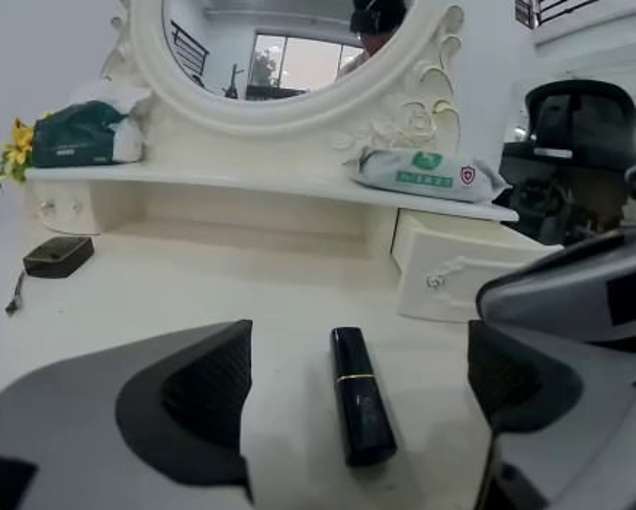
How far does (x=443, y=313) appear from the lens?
0.16 m

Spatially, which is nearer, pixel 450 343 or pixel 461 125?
pixel 450 343

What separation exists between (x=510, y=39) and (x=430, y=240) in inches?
20.91

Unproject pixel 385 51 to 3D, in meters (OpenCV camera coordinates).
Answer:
(0.084, -0.285, 0.218)

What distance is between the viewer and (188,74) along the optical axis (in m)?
0.27

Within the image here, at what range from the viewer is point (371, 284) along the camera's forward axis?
0.732ft

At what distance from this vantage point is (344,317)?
0.18 metres

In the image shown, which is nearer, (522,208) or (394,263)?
(394,263)

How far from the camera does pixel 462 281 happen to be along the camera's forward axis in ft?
0.48

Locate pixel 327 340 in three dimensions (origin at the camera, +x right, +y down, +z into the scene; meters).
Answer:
(0.005, 0.061, 0.154)

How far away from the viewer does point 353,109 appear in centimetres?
26.3

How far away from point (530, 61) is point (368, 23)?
3.01 m

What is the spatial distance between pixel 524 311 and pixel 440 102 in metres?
0.34

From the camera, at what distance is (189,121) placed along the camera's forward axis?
27.5cm

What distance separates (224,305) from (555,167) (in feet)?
2.06

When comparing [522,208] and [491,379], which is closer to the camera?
[491,379]

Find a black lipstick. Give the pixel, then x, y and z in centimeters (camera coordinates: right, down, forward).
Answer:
[360, 393], at (1.8, 6.8, 9.9)

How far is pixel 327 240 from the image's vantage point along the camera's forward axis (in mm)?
318
